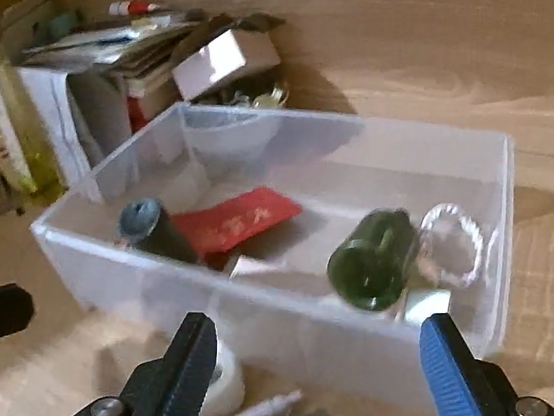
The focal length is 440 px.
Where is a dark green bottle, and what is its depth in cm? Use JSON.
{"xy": [367, 270], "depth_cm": 21.9}
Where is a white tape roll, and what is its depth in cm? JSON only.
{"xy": [225, 389], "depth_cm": 19.9}
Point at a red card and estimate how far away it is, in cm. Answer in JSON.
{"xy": [214, 228], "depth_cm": 29.5}
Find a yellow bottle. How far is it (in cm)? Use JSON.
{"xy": [13, 133], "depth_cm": 33.5}
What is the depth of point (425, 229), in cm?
28.1
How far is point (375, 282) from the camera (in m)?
0.219
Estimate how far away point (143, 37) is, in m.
0.316
